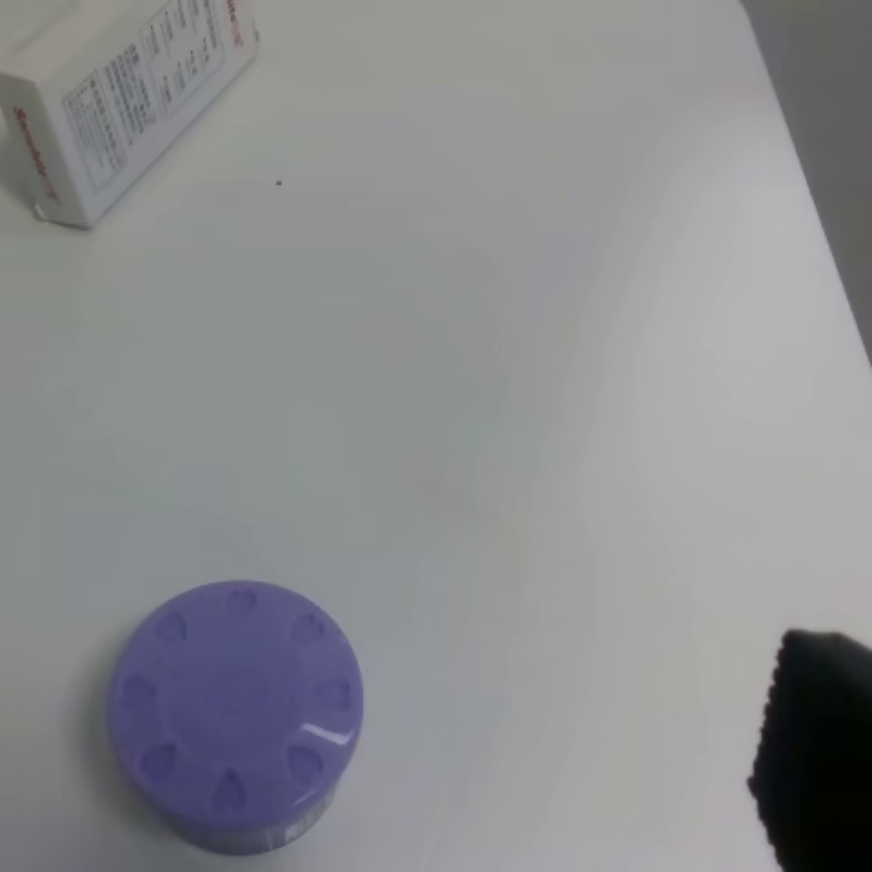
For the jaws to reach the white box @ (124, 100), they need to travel 6 cm left, 2 cm up and 38 cm forward.
